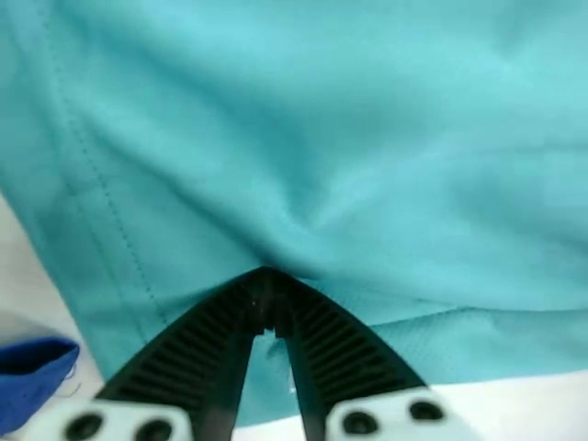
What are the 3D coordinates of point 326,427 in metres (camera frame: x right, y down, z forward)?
(0.006, 0.037, 0.075)

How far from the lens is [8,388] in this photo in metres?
0.107

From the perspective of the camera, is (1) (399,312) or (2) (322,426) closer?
(2) (322,426)

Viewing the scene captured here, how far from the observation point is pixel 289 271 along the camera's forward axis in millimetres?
120

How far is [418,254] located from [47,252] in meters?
0.105

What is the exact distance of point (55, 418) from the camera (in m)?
0.072

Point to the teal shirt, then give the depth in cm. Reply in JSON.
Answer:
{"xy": [303, 139], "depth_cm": 11.0}

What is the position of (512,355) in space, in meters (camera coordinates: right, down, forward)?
(0.069, 0.042, 0.131)

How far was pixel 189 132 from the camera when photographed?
0.107 meters

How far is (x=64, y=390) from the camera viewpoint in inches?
5.24

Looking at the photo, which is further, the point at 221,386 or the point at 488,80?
the point at 488,80

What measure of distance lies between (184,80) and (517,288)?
0.368 feet

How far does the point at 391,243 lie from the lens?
11.9cm

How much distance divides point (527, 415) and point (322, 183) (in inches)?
4.30

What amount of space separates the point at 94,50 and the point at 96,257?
54mm

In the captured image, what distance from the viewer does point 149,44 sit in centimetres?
9.9

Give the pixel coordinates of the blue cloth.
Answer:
(32,371)

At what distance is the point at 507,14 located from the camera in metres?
0.106

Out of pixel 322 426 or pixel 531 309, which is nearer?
pixel 322 426
